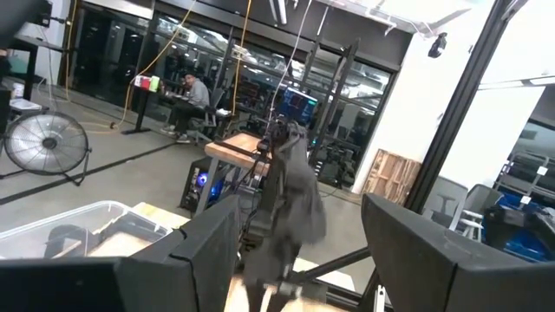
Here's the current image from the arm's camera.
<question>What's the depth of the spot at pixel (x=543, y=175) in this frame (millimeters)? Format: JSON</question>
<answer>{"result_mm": 4041}</answer>
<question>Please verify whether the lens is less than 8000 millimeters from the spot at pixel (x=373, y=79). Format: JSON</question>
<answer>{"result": true}</answer>
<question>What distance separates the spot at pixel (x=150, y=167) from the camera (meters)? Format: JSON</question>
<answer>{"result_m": 3.494}</answer>
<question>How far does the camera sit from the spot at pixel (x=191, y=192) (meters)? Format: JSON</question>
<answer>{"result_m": 2.693}</answer>
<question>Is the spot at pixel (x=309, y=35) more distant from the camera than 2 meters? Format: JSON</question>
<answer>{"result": true}</answer>
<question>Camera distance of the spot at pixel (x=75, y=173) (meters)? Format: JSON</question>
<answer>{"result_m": 2.707}</answer>
